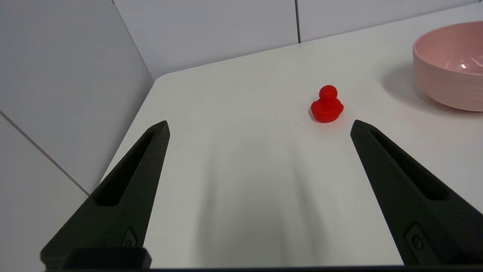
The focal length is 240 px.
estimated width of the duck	37 mm
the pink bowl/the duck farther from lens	the duck
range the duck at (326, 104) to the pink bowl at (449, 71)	136 mm
